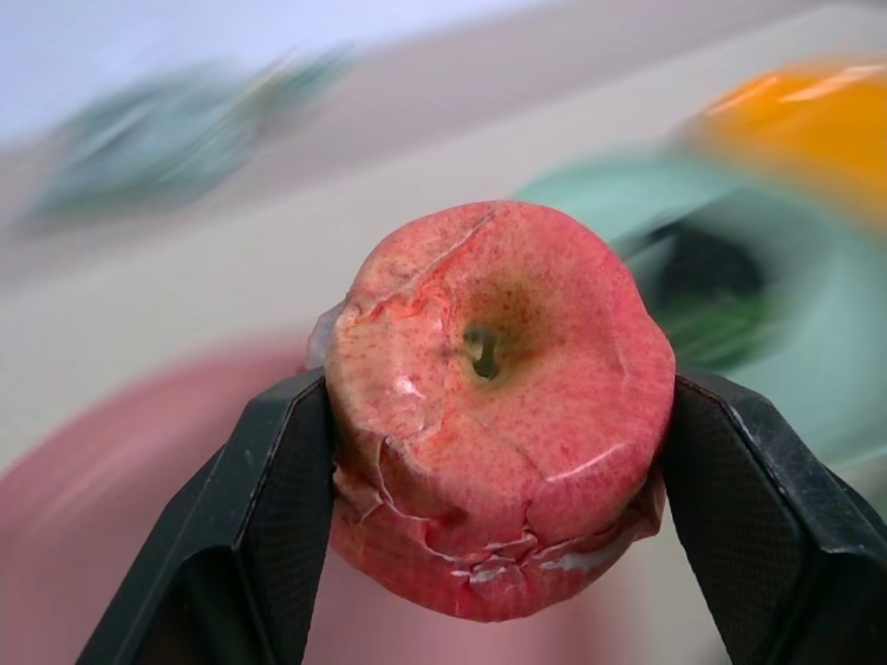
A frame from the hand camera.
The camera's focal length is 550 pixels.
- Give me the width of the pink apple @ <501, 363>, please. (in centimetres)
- Maybe 5.0 cm.
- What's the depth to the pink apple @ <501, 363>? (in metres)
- Depth: 0.097 m.
